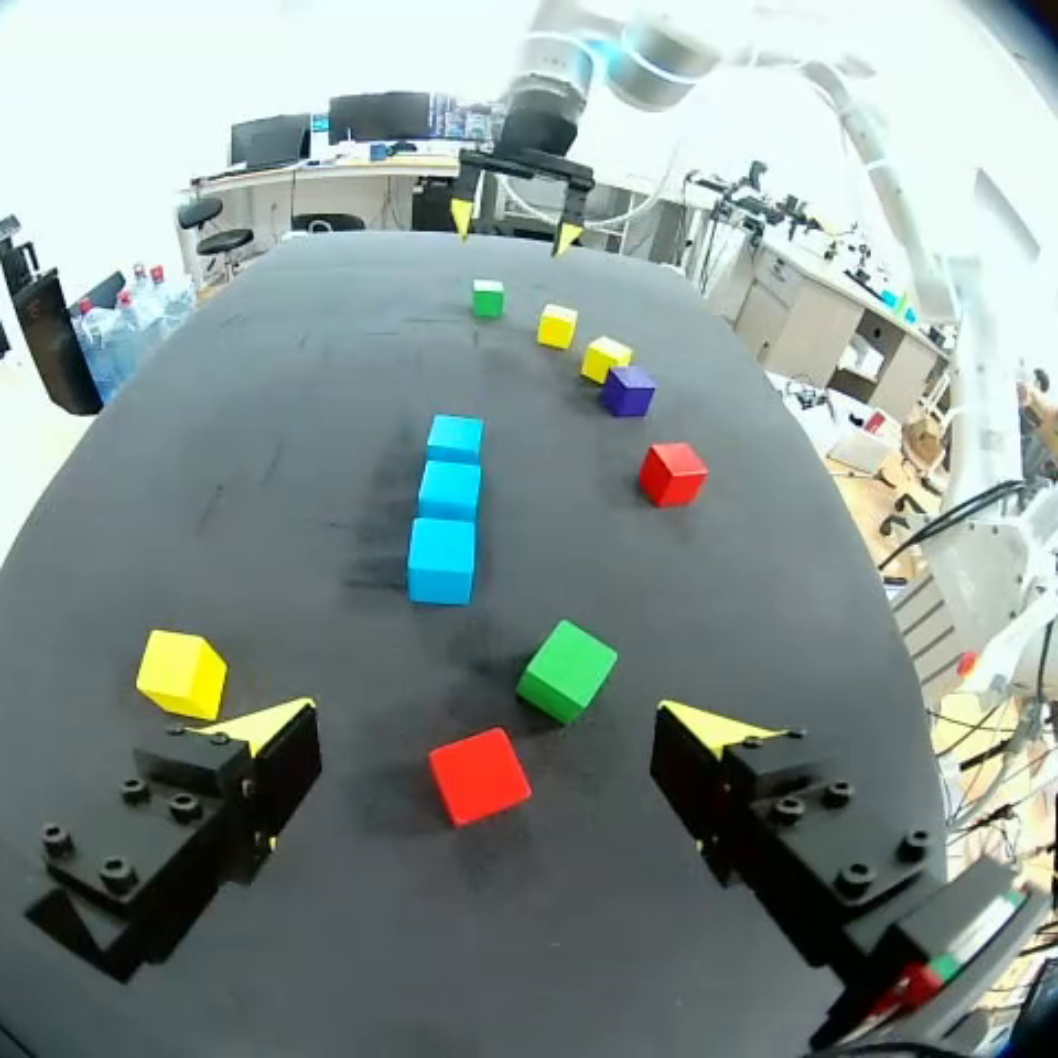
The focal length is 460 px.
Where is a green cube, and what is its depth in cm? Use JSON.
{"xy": [565, 666], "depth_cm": 18.5}
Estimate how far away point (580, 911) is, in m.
0.143
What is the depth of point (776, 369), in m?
1.639
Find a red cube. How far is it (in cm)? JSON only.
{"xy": [481, 774], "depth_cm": 15.4}
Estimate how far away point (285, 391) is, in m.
0.334
